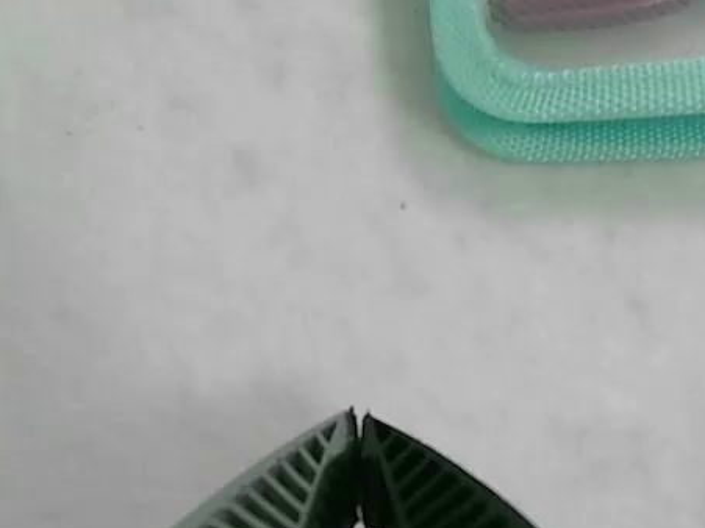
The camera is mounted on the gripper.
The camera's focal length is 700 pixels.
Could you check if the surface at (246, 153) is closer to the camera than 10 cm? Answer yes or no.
no
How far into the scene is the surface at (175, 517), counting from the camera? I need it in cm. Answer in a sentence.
I'd say 19.9 cm.
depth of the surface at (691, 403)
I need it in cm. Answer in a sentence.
That's 17.8 cm.
